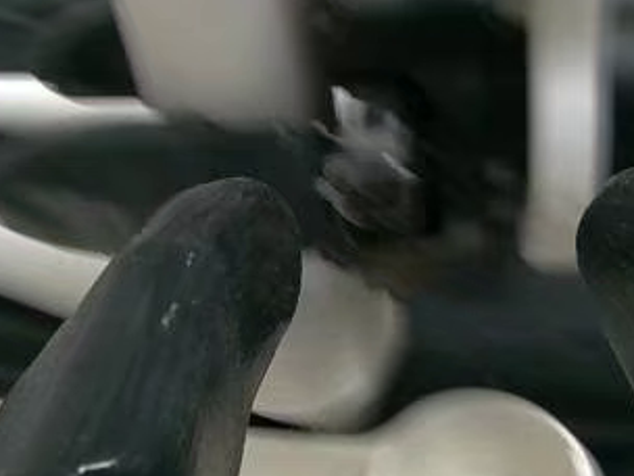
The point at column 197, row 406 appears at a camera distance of 64 mm.
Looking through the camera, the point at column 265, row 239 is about 90 mm away.
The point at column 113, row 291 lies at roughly 71 mm from the camera.
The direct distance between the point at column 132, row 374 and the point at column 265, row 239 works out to 31 mm.
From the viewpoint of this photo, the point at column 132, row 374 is 63 mm away.
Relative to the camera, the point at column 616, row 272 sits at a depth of 88 mm.
